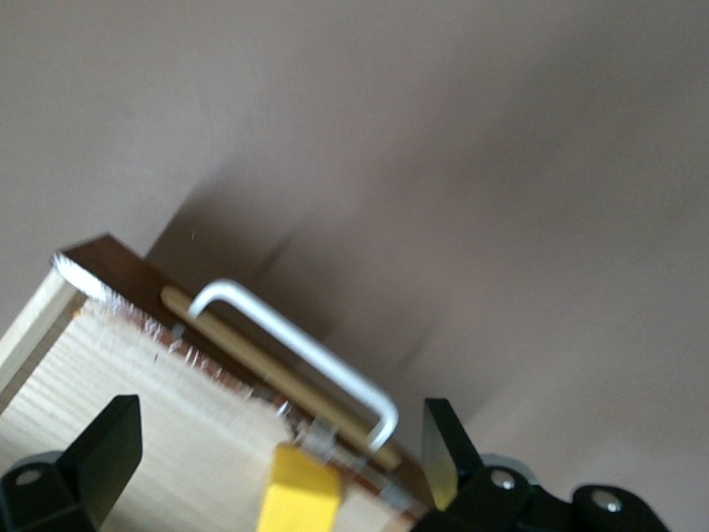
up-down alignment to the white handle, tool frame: 0.7 cm up
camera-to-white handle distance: 31.2 cm
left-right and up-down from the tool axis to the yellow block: 0.1 cm right and 14.9 cm down
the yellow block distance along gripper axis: 17.4 cm
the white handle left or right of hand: Left
